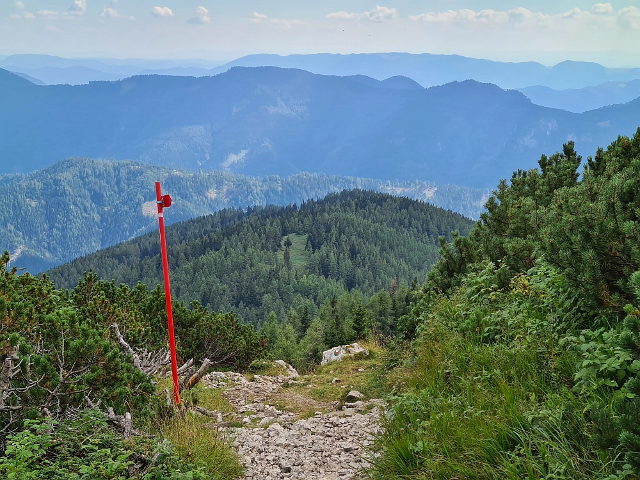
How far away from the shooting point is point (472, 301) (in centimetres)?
679

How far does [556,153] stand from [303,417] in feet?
26.0

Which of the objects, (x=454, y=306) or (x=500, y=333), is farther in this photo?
(x=454, y=306)

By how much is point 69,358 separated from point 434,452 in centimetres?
450

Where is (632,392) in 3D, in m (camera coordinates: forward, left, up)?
(2.54, -1.82, -0.89)

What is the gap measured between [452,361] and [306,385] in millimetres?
6597

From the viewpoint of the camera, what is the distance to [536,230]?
693 centimetres

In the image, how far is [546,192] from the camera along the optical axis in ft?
28.1

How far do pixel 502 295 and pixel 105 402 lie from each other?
5413 millimetres

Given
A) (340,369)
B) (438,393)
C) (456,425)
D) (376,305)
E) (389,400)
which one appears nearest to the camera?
(456,425)

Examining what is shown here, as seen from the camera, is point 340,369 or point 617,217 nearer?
point 617,217

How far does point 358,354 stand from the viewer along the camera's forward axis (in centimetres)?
1423

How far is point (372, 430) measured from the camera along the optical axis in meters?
5.95

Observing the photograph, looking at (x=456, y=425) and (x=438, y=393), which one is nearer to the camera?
(x=456, y=425)

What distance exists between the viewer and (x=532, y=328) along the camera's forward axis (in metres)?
4.60

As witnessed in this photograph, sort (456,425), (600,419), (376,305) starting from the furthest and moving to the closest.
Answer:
1. (376,305)
2. (456,425)
3. (600,419)

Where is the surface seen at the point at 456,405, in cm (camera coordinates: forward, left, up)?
(434, -135, -164)

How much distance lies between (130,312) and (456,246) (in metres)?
7.55

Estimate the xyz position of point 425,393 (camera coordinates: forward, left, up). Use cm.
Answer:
(490, -118, -172)

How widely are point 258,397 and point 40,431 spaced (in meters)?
5.51

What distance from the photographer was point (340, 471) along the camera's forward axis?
16.8 feet

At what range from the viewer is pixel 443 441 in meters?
3.79

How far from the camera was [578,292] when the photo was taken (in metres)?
3.96
